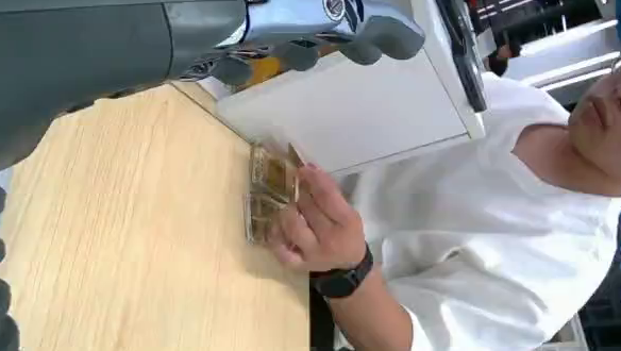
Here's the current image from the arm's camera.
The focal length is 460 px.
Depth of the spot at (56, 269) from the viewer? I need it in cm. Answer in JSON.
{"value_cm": 30.8}
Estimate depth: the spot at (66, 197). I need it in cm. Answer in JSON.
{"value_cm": 32.5}
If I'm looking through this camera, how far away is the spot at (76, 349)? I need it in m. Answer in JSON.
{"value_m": 0.306}
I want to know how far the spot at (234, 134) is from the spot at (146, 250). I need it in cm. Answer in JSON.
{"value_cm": 18.2}
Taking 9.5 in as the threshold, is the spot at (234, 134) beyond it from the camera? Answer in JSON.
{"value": true}
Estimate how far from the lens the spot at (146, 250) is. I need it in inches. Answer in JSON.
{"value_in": 14.8}
